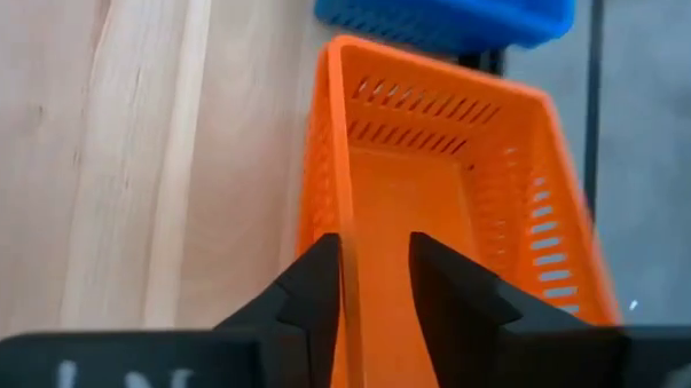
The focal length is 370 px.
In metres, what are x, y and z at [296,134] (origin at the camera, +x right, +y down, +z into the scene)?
(-0.026, -0.032, 0.197)

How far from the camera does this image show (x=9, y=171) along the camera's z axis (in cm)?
15.4

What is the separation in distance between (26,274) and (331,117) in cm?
14.7

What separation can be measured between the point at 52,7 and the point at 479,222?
0.235 meters

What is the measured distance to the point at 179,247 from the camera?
0.572 ft

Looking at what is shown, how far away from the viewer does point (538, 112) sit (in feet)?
0.588

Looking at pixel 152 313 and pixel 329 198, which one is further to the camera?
pixel 152 313

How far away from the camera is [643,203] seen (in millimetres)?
1087

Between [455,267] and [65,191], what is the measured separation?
16.8 cm

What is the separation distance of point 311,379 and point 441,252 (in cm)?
4.4

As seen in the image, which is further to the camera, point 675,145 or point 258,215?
point 675,145

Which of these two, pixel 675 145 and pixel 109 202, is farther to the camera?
pixel 675 145

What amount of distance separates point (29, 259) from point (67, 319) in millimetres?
31

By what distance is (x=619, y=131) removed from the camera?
107.2 cm

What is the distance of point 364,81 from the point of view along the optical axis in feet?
0.508

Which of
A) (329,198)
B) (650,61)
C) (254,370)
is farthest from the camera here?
(650,61)

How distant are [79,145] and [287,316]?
0.512 ft

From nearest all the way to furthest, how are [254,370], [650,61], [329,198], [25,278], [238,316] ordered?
[254,370]
[238,316]
[329,198]
[25,278]
[650,61]

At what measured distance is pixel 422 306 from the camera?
0.304 feet

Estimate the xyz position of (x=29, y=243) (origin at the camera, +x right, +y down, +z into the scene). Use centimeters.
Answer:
(-13.5, 2.1, 15.5)

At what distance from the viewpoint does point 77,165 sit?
163 mm

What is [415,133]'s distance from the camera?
0.625 feet

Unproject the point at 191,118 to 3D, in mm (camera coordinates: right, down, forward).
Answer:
(-75, -37, 180)
